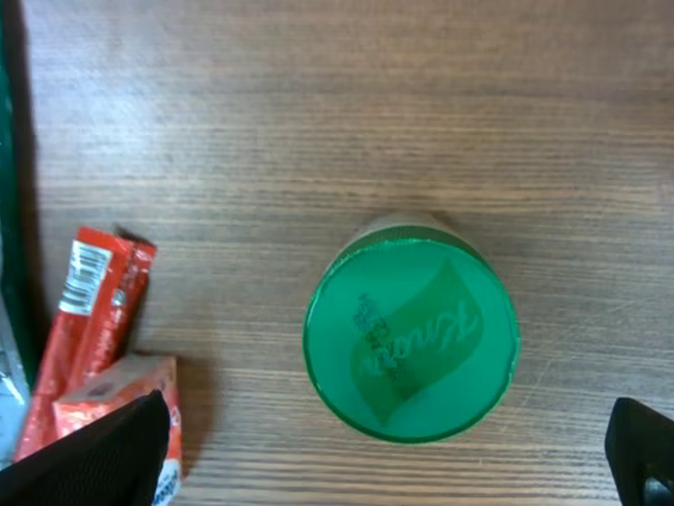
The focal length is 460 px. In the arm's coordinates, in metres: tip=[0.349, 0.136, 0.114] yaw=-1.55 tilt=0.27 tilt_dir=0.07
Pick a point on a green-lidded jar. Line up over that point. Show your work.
Green-lidded jar: pixel (412, 331)
Going straight down, the gripper lands at: (389, 352)
Gap right in the picture: about 0.006 m
Gap up in the picture: about 0.007 m
Picture right, in the arm's axes = (cos(yaw), sin(yaw)) = (cos(-1.55), sin(-1.55)) = (0.021, -1.000)
Picture up, in the arm's axes = (-sin(yaw), cos(yaw)) = (1.000, 0.021)
Move = gap right * picture right + gap up * picture up = 0.006 * (0.021, -1.000) + 0.007 * (1.000, 0.021) = (0.007, -0.006) m
Goal = tip + move = (0.349, 0.136) + (0.007, -0.006) = (0.356, 0.130) m
Length of the move = sqrt(0.007^2 + (-0.006)^2) = 0.009 m
Lined up before the move (within 0.02 m)? 0.009 < 0.02, so yes
